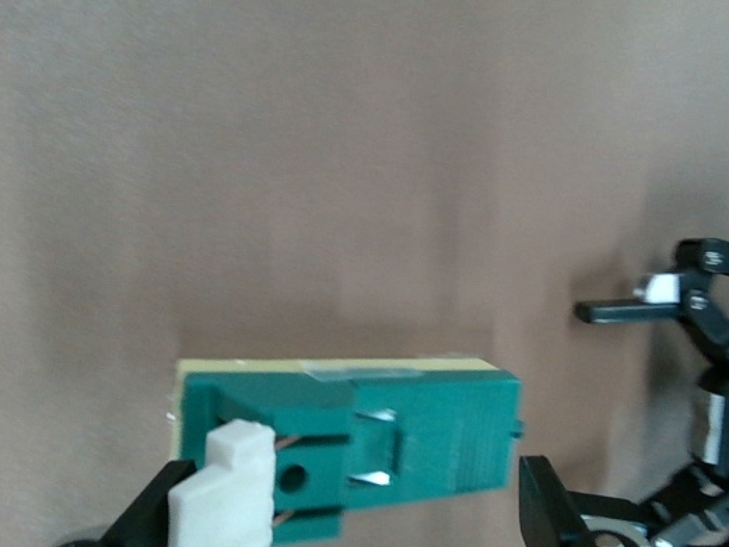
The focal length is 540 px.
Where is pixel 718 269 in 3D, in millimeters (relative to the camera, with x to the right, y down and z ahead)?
(148, -2, 216)

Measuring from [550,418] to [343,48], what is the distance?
180 millimetres

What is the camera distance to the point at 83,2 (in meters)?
0.160

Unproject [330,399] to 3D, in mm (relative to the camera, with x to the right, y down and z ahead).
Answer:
(-9, 36, 157)

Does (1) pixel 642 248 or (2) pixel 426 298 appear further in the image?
(1) pixel 642 248

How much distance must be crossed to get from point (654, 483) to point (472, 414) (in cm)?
15.7

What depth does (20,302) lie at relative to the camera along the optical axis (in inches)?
6.46

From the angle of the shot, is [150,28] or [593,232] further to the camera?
[593,232]

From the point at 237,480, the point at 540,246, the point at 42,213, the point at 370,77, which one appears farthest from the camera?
the point at 540,246

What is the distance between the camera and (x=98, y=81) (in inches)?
6.47

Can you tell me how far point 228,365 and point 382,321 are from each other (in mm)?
59

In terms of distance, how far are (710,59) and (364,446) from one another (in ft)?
0.807

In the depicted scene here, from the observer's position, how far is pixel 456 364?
8.24 inches

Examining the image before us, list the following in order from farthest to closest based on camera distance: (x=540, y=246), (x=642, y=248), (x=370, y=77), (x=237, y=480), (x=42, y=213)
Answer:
(x=642, y=248)
(x=540, y=246)
(x=370, y=77)
(x=42, y=213)
(x=237, y=480)

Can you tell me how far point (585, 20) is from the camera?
0.733 feet

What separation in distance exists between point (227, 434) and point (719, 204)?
0.265m

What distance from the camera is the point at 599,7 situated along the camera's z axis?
0.225m

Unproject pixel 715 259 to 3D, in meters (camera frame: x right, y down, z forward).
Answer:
(0.146, -0.006, 0.215)

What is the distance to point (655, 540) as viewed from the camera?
9.06 inches

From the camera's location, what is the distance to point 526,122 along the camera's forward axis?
21.9 cm

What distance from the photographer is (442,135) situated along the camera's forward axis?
0.206 meters

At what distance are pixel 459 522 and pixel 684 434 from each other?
5.56 inches

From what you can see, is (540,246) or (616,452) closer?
(540,246)
